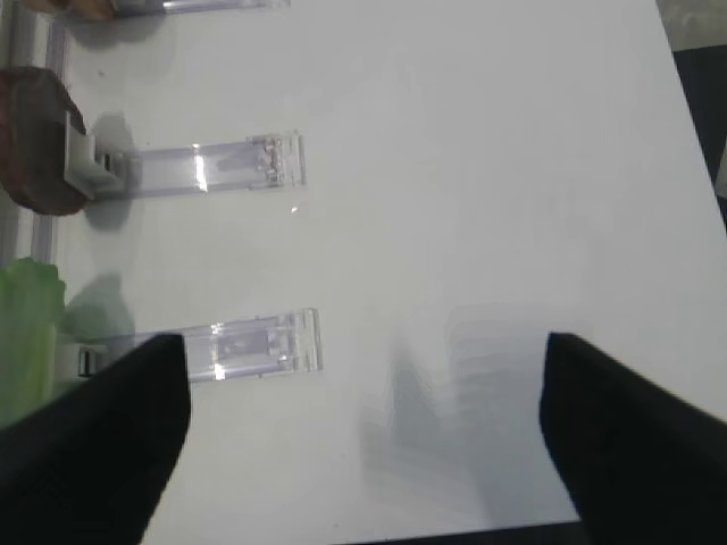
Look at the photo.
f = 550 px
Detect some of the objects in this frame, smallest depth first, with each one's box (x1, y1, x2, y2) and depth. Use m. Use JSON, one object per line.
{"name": "green lettuce", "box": [0, 259, 66, 427], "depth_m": 0.292}
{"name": "brown food item", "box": [0, 67, 87, 216], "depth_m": 0.307}
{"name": "clear plastic strip", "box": [89, 309, 323, 383], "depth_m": 0.343}
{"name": "clear plastic strip", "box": [30, 18, 66, 263], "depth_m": 0.365}
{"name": "clear plastic strip", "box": [94, 132, 306, 201], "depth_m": 0.380}

